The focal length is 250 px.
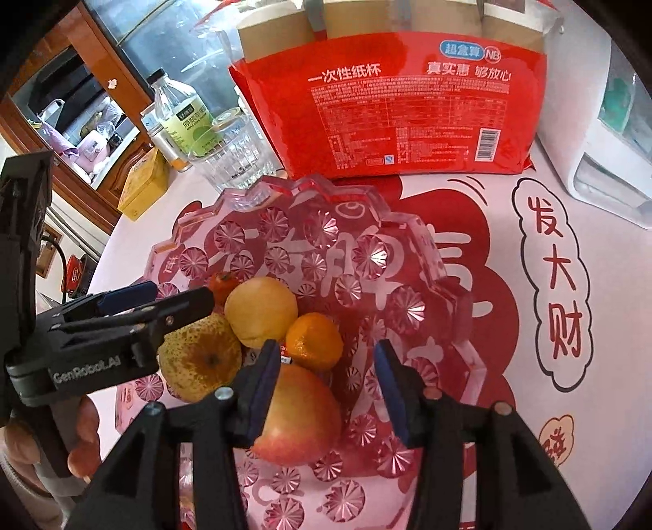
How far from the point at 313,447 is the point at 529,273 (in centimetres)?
20.6

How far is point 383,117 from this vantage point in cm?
16.5

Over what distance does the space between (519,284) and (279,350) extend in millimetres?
187

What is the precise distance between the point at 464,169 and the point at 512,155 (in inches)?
2.25

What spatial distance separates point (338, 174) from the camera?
232mm

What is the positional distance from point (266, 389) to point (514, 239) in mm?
223

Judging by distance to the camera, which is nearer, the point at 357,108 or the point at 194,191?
the point at 357,108

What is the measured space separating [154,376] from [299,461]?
0.483 feet

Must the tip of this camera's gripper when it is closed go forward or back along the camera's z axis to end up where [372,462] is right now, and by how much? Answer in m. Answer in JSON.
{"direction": "back", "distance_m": 0.018}

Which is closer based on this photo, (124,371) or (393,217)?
(124,371)

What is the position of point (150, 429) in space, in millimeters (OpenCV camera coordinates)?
(-55, 46, 52)

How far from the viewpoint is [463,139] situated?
0.561 feet

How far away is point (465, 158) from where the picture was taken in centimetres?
19.1

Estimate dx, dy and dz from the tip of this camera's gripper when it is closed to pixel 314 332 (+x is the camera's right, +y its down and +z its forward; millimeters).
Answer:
(-9, -5, 21)

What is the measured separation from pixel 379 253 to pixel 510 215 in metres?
0.15

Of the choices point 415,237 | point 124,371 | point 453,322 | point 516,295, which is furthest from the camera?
point 516,295

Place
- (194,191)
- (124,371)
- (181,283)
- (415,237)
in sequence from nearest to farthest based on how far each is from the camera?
(124,371)
(415,237)
(181,283)
(194,191)

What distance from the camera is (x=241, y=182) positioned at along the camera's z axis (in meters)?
0.25

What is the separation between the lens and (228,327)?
0.548ft

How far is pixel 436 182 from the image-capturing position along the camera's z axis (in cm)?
21.8

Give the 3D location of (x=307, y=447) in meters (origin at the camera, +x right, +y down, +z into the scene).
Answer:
(-0.010, 0.086, 0.108)

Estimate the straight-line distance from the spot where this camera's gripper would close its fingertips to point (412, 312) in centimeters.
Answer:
5.0

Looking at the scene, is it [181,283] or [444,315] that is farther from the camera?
[181,283]

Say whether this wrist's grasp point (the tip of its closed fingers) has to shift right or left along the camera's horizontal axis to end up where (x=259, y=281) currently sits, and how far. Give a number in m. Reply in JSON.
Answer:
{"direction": "left", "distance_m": 0.046}

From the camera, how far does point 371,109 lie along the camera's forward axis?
0.16 meters

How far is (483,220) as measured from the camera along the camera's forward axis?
189 millimetres

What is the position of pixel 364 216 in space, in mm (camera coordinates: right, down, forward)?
(23, -40, 151)
